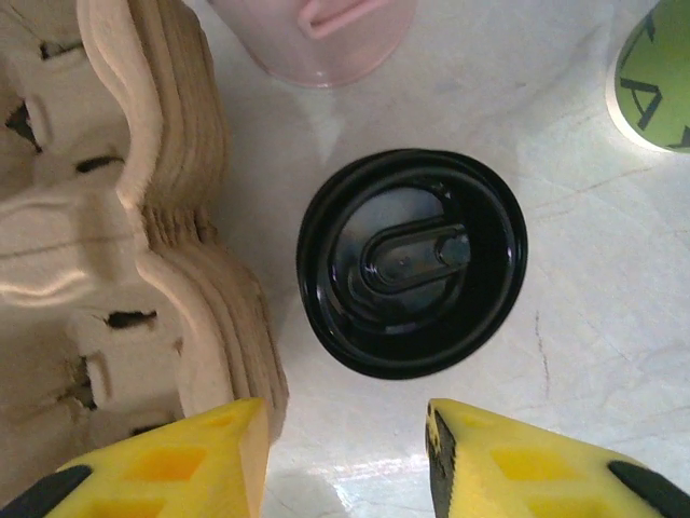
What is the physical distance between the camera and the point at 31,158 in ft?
0.57

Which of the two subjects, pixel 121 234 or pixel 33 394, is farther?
pixel 33 394

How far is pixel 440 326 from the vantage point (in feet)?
0.60

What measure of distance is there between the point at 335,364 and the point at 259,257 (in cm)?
7.0

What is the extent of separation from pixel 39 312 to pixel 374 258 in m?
0.12

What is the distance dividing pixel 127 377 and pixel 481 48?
218 mm

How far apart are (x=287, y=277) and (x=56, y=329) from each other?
0.340 ft

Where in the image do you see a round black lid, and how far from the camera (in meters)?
(411, 261), 0.176 meters

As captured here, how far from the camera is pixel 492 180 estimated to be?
157mm

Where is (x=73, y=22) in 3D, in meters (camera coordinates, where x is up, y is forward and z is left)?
(0.080, 0.141, 0.089)

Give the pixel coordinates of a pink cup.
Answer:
[325, 44]

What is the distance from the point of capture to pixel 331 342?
0.530 ft

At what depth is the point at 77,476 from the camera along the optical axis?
6.1cm

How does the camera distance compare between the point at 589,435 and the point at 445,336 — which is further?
the point at 589,435

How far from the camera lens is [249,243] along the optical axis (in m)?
0.22

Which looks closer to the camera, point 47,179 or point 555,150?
point 47,179

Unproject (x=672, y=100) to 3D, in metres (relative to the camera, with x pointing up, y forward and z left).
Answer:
(0.056, 0.148, -0.117)

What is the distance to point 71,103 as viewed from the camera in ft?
0.55

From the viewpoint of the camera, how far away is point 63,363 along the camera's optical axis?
169mm
